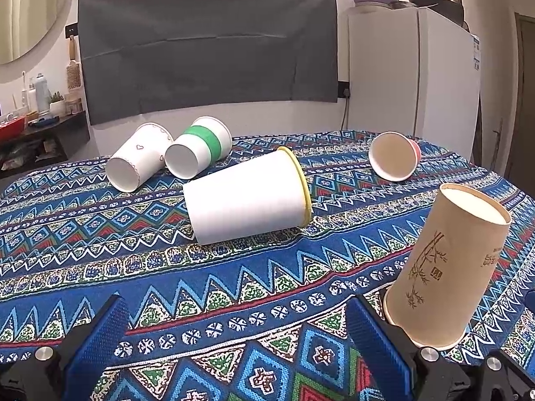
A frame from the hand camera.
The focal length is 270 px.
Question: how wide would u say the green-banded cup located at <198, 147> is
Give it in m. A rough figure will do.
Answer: About 0.06 metres

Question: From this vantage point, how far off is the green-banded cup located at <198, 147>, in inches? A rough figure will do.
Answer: About 14 inches

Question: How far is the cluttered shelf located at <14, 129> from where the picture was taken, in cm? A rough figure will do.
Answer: About 72 centimetres

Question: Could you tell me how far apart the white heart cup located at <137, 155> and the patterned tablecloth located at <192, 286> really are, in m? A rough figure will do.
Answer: About 0.21 metres

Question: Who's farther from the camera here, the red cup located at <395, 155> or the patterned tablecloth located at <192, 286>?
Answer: The red cup

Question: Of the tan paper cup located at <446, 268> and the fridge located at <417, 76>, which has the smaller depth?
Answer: The tan paper cup

